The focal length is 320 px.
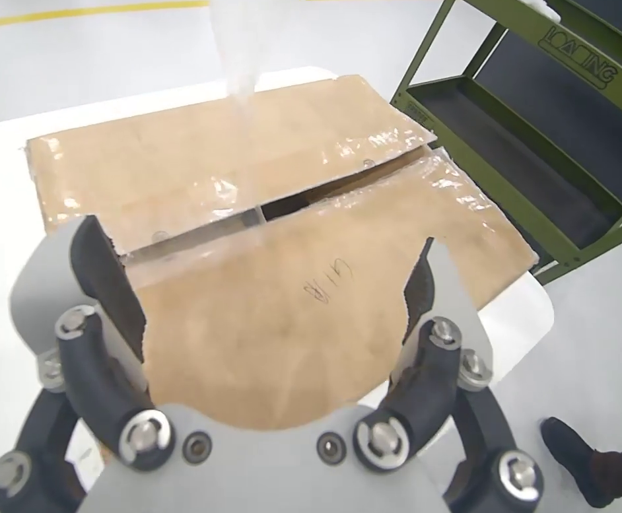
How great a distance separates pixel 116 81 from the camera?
52.21 inches

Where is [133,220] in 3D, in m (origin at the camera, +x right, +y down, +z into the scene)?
(-0.109, -0.022, 0.180)

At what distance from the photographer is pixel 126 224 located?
177 mm

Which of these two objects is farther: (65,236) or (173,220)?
(173,220)

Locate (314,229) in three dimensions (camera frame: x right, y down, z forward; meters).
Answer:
(0.002, -0.019, 0.221)

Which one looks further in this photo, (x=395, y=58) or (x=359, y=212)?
(x=395, y=58)

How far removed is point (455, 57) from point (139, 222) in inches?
112.87

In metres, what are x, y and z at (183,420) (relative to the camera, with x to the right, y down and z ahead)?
(-0.026, 0.034, 0.063)

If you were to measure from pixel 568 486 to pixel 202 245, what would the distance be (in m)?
1.358

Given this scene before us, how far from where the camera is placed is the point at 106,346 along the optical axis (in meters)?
0.073

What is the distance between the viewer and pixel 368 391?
0.588 feet

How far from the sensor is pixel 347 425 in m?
0.067

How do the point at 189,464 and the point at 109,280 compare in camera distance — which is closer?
the point at 189,464

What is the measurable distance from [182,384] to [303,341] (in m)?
0.067

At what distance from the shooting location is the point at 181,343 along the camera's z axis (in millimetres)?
159

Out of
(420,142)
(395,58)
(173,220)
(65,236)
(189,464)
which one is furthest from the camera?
(395,58)

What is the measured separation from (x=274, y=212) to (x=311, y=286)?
0.065m

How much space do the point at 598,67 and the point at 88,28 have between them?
86.97 inches

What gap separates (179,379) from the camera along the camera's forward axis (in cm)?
15.2

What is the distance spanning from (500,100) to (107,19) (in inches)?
82.23

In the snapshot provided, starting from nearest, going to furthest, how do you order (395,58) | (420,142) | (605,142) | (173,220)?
(173,220) < (420,142) < (605,142) < (395,58)

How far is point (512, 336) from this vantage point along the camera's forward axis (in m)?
0.424

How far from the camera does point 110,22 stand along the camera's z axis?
153.8 centimetres
